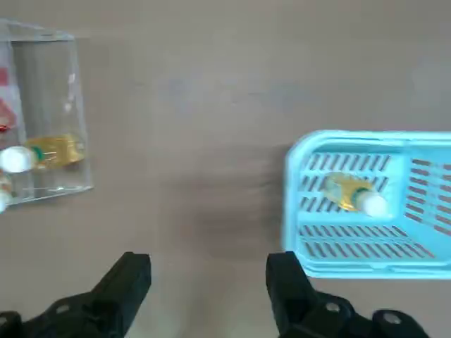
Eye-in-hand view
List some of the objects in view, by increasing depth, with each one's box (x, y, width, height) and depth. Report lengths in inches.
- yellow bottle: [323, 173, 65, 44]; 19.1 in
- yellow bottle: [0, 134, 85, 39]; 19.3 in
- clear plastic container: [0, 19, 92, 185]; 21.7 in
- light blue plastic basket: [283, 130, 168, 149]; 22.1 in

